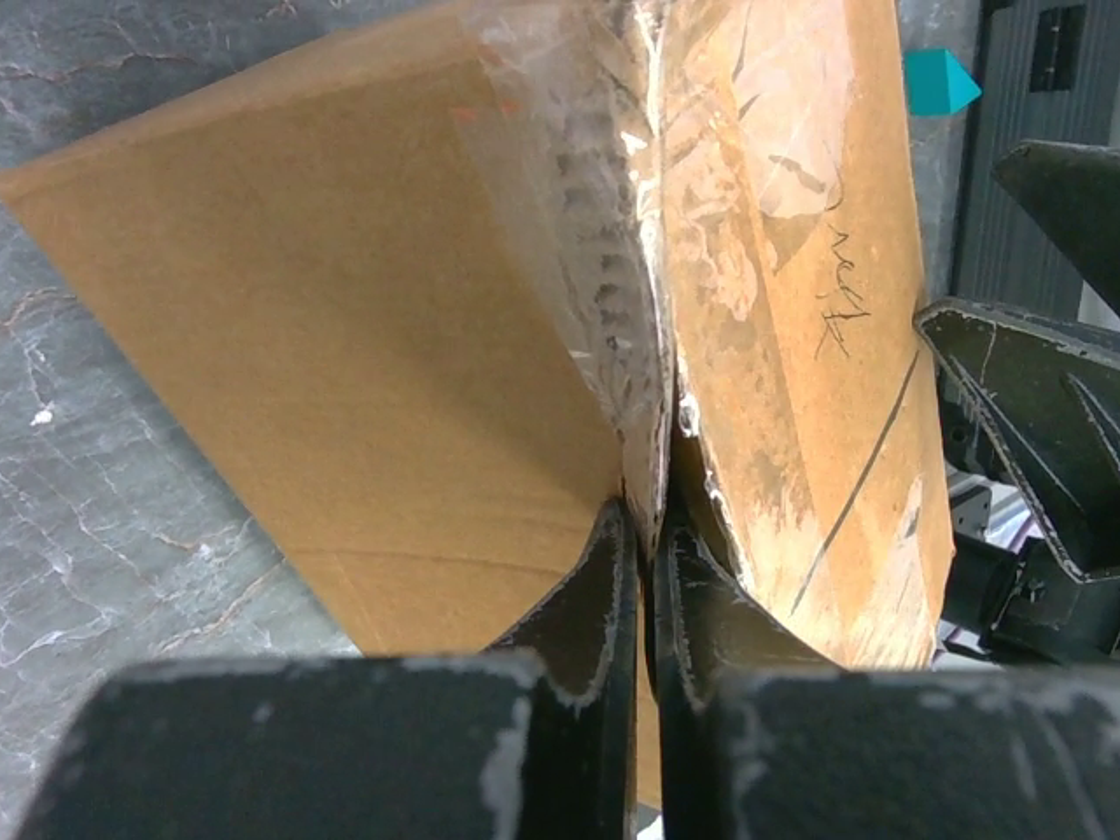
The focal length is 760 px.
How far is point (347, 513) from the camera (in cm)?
18.4
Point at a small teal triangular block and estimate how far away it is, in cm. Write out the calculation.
Position in the image: (940, 83)
Edge pixels: (938, 49), (946, 113)
Size in pixels = √((946 - 938)² + (113 - 49)²) = 64 px
Physical size ≈ 3.3 cm
Distance = focal length · physical size / size in pixels = 760 · 3.3 / 64 = 39.2 cm
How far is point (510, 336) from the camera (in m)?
0.115
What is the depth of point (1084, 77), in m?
0.412
